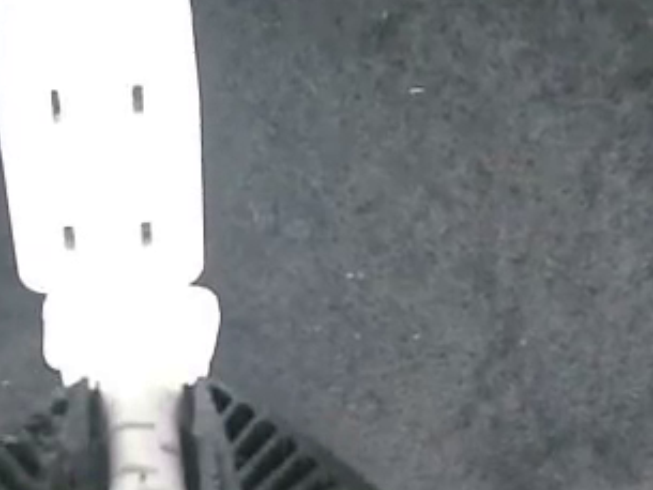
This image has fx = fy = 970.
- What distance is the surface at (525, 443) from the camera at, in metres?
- Depth: 0.205 m.
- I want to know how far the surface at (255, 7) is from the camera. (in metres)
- That's 0.156 m.
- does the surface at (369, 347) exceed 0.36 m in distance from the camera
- no
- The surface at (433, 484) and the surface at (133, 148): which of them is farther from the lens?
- The surface at (433, 484) is the farther one.
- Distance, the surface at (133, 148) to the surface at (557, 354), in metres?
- approx 0.100 m
